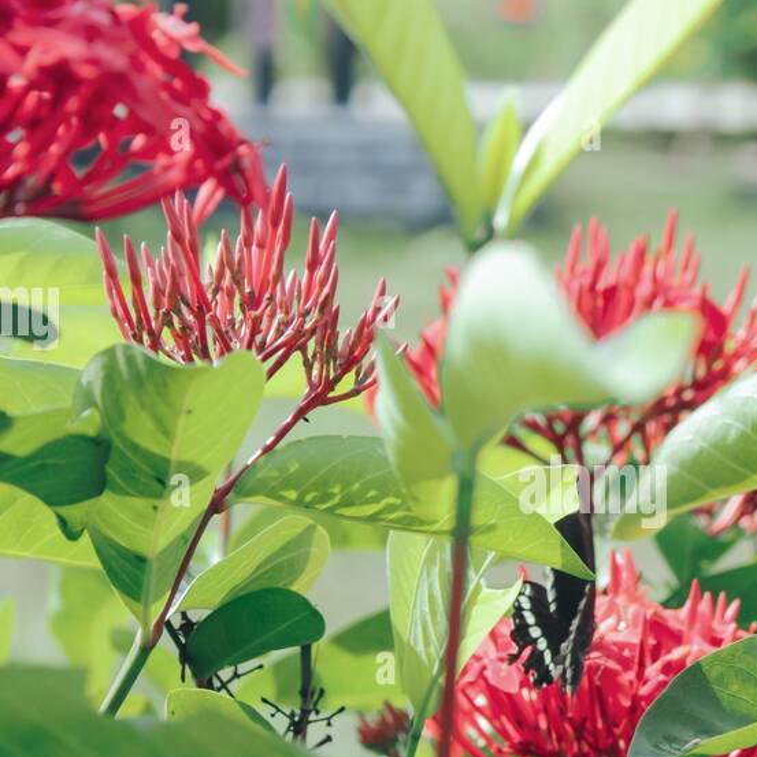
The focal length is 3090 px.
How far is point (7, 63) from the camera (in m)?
0.504
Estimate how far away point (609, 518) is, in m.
0.682
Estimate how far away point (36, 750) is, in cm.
47.2
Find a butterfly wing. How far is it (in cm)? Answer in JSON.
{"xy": [557, 615], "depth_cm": 65.3}
